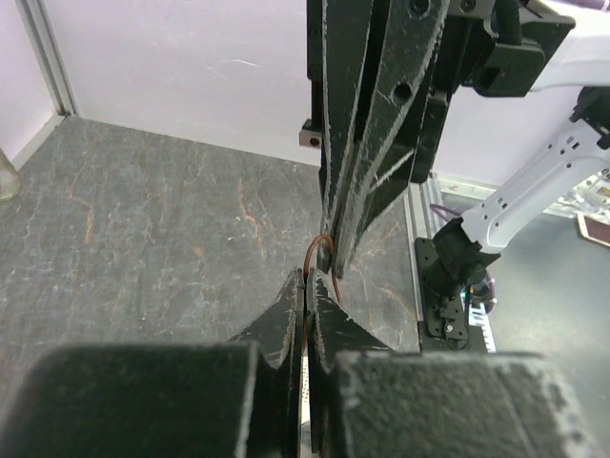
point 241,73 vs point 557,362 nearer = Point 557,362.
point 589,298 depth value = 714mm.
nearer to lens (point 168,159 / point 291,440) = Point 291,440.
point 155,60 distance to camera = 696mm.
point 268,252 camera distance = 632mm.
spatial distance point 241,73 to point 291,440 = 729mm.
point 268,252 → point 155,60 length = 422mm.
